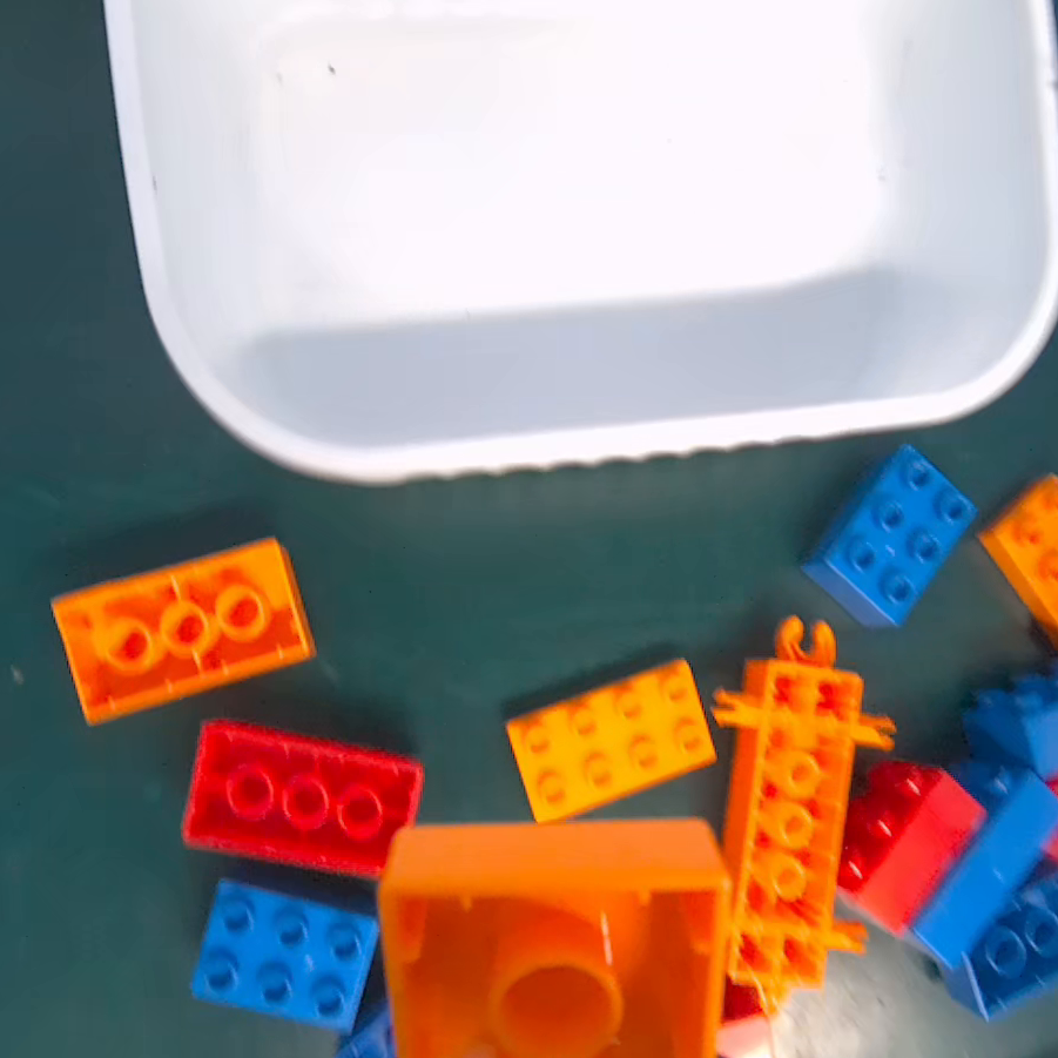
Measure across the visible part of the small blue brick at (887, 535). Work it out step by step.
Physical span ≈ 3.7 cm
Opposite edges: (848, 506), (936, 572)
Apparent span = √((936 − 848)² + (572 − 506)²) = 110 px
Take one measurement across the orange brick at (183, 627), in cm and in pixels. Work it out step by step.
Physical span ≈ 3.5 cm
Opposite edges: (166, 568), (202, 691)
Apparent span = √((202 − 166)² + (691 − 568)²) = 128 px
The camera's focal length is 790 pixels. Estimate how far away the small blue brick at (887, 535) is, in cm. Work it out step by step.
Depth = focal length × physical span / apparent span = 790 × 3.7 / 110 = 26.6 cm
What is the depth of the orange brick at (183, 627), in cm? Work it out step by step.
Depth = focal length × physical span / apparent span = 790 × 3.5 / 128 = 21.6 cm
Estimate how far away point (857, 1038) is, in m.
0.28
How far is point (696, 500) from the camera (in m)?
0.27
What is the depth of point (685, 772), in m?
0.27
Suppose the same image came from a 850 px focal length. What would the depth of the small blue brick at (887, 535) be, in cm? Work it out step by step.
Depth = focal length × physical span / apparent span = 850 × 3.7 / 110 = 28.6 cm
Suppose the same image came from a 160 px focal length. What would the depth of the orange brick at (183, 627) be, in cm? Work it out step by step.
Depth = focal length × physical span / apparent span = 160 × 3.5 / 128 = 4.4 cm
